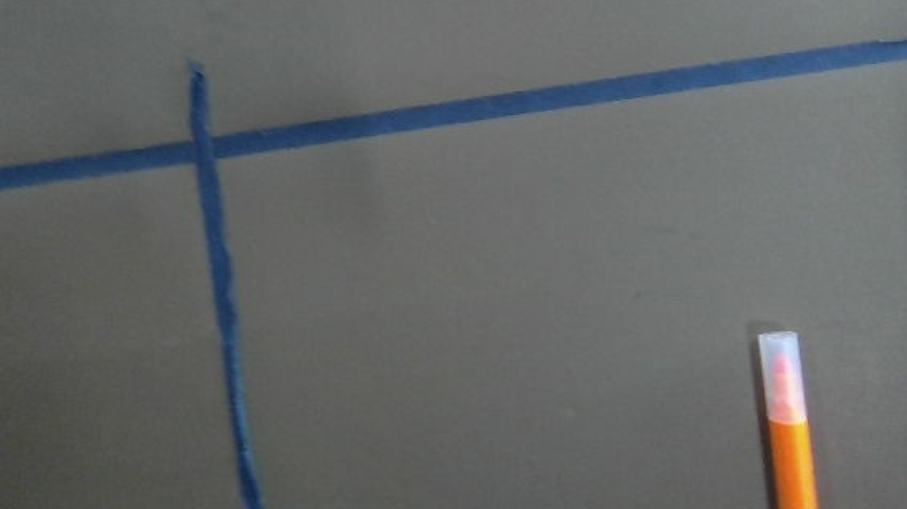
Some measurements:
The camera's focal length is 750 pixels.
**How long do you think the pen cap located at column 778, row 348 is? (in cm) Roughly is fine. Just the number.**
4

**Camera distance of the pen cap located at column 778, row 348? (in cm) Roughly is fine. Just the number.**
32

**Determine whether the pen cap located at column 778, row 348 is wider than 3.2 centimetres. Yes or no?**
No

